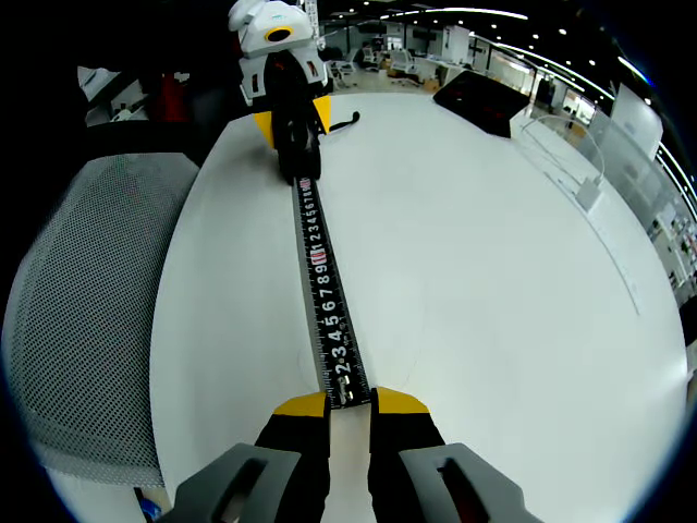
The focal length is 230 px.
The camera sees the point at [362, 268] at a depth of 16.7 cm.
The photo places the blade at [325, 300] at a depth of 14.9 cm.
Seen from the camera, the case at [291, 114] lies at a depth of 19.7 cm.
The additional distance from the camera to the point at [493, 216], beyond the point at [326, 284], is 3.7 cm.
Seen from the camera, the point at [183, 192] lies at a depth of 26.9 cm.
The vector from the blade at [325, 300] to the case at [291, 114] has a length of 20.0 cm.
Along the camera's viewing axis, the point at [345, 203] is 20.5 cm out.
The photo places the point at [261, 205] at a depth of 20.9 cm.
